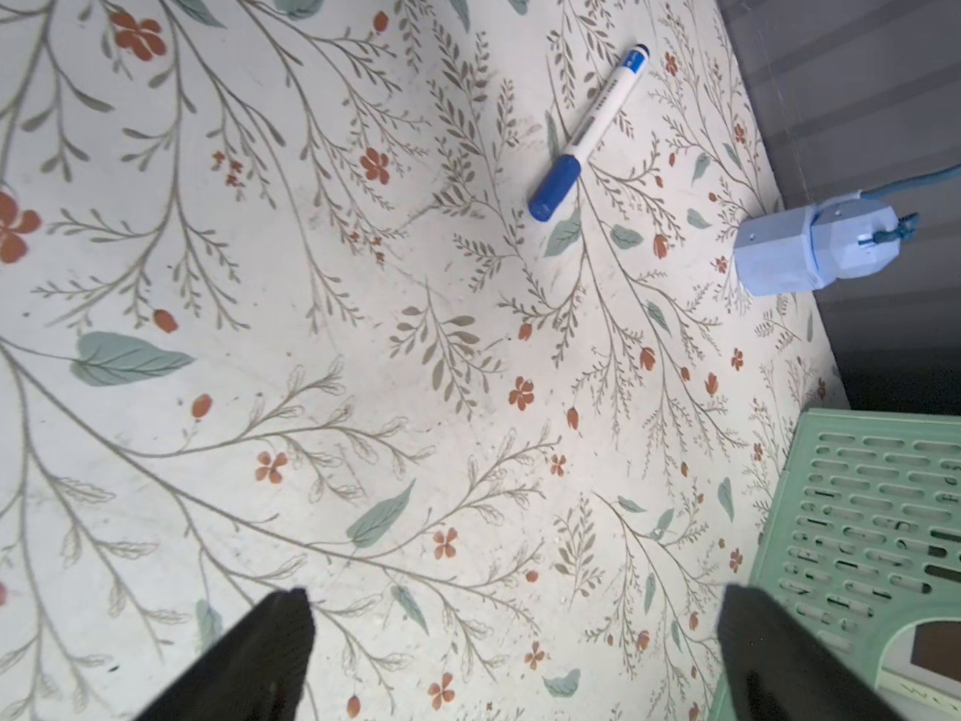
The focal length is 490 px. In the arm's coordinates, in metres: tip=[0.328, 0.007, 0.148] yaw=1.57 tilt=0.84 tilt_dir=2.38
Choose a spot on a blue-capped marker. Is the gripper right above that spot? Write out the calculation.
Blue-capped marker: pixel (623, 77)
Going straight down, the gripper lands at: (311, 498)
Offset right in the image ≈ 0.170 m
Offset up in the image ≈ 0.219 m
Image right, in the arm's axes = (cos(yaw), sin(yaw)) = (cos(1.57), sin(1.57)) = (0.001, 1.000)
Image up, in the arm's axes = (-sin(yaw), cos(yaw)) = (-1.000, 0.001)
Move = offset right × image right + offset up × image up = 0.170 × (0.001, 1.000) + 0.219 × (-1.000, 0.001) = (-0.219, 0.170) m
Goal = tip + move = (0.328, 0.007) + (-0.219, 0.170) = (0.109, 0.177) m
Distance to move = √((-0.219)² + 0.170²) = 0.277 m
Lined up (within 0.02 m)? 0.277 ≥ 0.02, so no
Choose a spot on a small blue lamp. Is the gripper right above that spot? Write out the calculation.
Small blue lamp: pixel (799, 248)
Going straight down, the gripper lands at: (311, 498)
Offset right in the image ≈ 0.315 m
Offset up in the image ≈ 0.134 m
Image right, in the arm's axes = (cos(yaw), sin(yaw)) = (cos(1.57), sin(1.57)) = (0.001, 1.000)
Image up, in the arm's axes = (-sin(yaw), cos(yaw)) = (-1.000, 0.001)
Move = offset right × image right + offset up × image up = 0.315 × (0.001, 1.000) + 0.134 × (-1.000, 0.001) = (-0.134, 0.315) m
Goal = tip + move = (0.328, 0.007) + (-0.134, 0.315) = (0.194, 0.322) m
Distance to move = √((-0.134)² + 0.315²) = 0.342 m
Lined up (within 0.02 m)? 0.342 ≥ 0.02, so no
